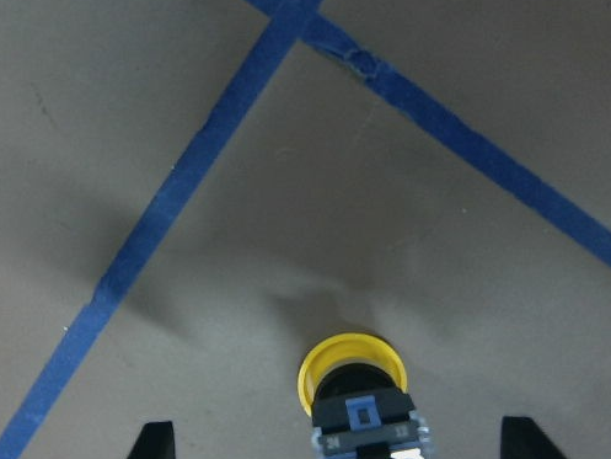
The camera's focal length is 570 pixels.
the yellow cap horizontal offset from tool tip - 0.9 cm to the right
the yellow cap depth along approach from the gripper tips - 4.2 cm
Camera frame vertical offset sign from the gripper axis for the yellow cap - up
